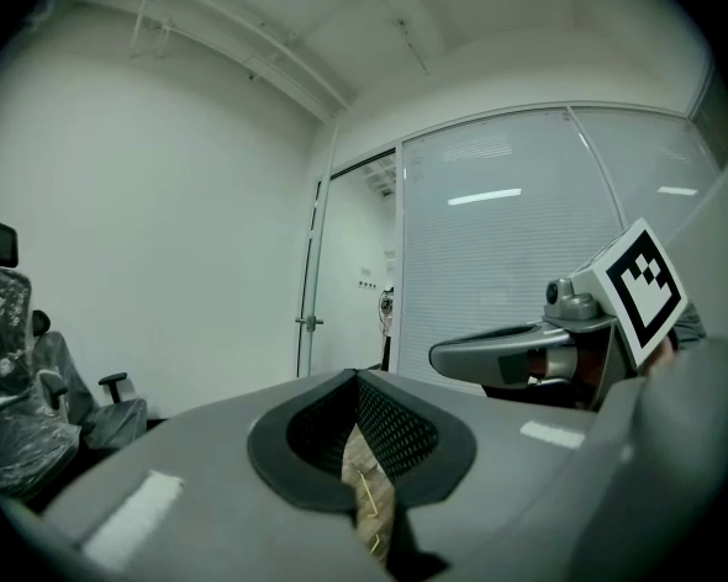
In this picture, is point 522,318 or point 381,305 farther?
point 381,305

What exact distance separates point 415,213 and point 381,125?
970mm

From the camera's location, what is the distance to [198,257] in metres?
1.002

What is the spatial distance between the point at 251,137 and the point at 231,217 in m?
0.824

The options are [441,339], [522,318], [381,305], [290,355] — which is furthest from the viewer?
[290,355]

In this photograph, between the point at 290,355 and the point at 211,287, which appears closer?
the point at 211,287

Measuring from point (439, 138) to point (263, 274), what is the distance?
1.652 m

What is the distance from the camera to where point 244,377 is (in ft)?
4.147

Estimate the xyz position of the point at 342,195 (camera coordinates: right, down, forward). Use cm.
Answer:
(-17.6, -80.3, 144.1)

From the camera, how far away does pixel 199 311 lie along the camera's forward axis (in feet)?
3.337

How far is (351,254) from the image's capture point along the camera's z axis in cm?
130.5

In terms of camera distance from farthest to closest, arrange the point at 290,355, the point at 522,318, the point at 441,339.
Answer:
the point at 290,355 > the point at 441,339 > the point at 522,318

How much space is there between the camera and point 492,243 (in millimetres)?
778

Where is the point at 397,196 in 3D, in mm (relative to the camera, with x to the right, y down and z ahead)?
(216, -588, 1076)

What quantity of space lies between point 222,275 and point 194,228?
0.395 metres

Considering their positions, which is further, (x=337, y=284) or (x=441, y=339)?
(x=337, y=284)

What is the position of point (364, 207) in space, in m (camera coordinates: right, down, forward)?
(0.008, -0.610, 1.286)

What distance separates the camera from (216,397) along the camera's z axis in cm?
106.2

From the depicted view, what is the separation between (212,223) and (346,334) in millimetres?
1266

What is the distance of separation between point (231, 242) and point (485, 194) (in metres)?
1.690

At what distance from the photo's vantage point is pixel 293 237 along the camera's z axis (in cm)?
165.1

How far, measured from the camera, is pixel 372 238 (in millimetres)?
1218

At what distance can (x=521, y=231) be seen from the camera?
70.2cm
